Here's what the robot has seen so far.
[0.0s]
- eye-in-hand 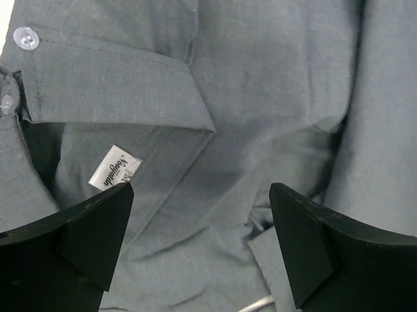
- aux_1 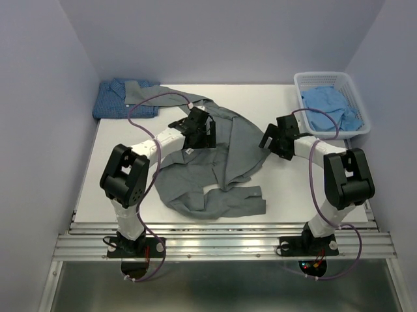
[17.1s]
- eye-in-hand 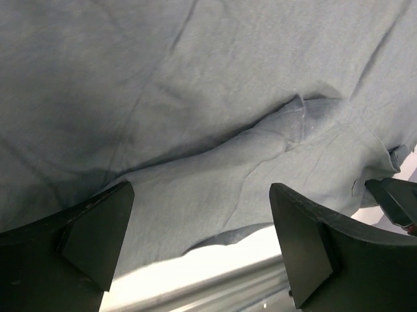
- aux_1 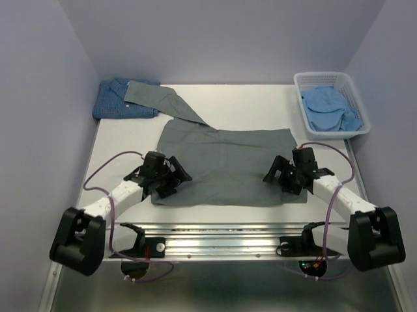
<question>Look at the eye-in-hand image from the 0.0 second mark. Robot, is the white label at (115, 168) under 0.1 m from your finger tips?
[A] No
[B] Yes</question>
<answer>[B] Yes</answer>
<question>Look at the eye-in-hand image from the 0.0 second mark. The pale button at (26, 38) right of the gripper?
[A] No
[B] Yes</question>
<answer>[A] No</answer>
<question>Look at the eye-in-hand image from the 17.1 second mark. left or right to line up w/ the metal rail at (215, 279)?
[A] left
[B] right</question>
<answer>[B] right</answer>
